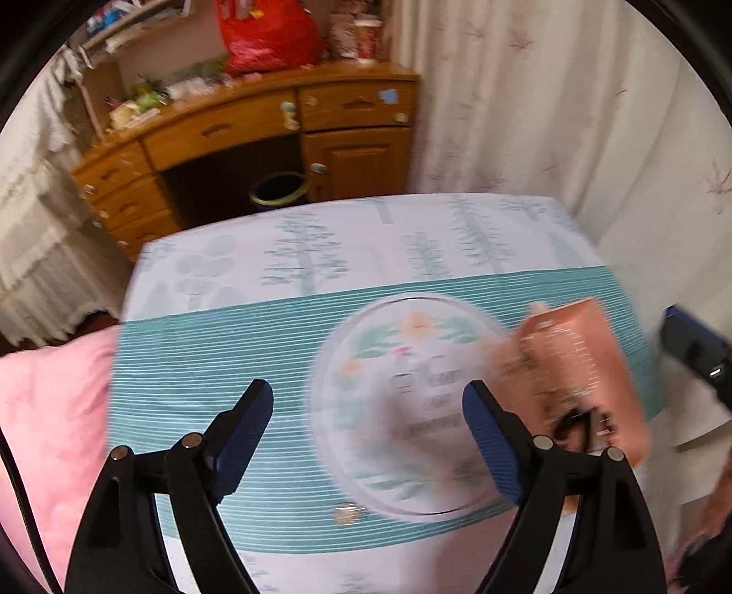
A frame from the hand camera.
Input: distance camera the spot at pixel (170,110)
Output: 52.7cm
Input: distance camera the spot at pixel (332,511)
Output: 17.1cm
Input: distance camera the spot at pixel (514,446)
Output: 6.8cm
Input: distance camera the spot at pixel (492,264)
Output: 29.3cm
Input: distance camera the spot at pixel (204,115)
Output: 54.8cm
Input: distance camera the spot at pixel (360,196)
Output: 93.4cm
